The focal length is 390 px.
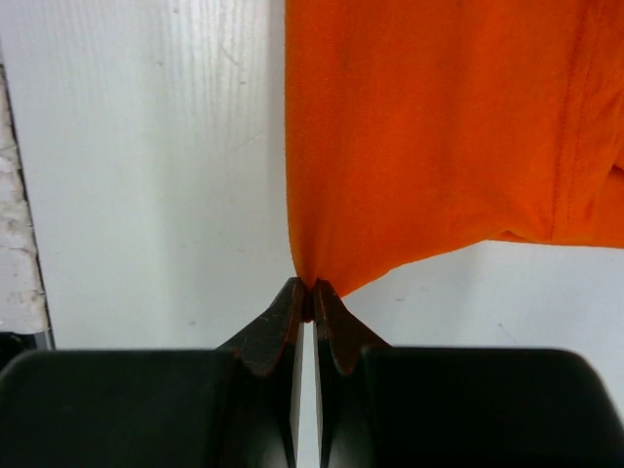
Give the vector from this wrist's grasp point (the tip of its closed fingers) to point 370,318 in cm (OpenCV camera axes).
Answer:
(3.9, 3.3, 9.0)

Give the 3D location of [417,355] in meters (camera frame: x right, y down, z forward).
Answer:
(0.009, 0.011, 0.033)

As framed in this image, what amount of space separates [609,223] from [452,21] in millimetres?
137

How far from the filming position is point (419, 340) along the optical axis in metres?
0.245

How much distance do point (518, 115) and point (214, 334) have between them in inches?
8.39

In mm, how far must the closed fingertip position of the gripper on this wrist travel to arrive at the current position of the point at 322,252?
20

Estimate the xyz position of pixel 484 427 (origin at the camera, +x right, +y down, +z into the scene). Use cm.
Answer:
(1.3, 1.5, 2.9)

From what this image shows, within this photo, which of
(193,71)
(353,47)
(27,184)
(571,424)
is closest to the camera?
(571,424)

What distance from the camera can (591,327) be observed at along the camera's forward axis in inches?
9.42

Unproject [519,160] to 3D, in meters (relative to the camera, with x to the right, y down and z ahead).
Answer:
(0.107, -0.036, 0.193)

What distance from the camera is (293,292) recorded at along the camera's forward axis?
4.85 inches

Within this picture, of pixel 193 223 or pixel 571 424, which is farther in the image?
pixel 193 223

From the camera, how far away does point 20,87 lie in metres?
0.194

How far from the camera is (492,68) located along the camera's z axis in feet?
0.587

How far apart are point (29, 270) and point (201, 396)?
0.254 m

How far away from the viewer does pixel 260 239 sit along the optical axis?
222 millimetres

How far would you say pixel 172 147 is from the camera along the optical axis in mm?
204

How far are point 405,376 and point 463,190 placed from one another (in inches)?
7.25

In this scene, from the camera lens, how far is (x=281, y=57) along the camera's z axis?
18.7 cm

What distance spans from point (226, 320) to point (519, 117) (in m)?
0.199

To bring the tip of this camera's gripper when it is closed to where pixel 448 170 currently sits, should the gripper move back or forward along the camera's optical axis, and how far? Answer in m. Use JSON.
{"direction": "forward", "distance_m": 0.045}

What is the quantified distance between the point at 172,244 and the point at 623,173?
0.248 metres

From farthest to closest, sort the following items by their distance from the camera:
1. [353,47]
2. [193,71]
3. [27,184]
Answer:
[27,184], [193,71], [353,47]

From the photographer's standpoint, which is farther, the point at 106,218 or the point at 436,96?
the point at 106,218

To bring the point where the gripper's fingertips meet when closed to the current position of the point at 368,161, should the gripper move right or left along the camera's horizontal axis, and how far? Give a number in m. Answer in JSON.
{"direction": "right", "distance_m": 0.028}

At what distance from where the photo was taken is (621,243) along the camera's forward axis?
0.689 ft
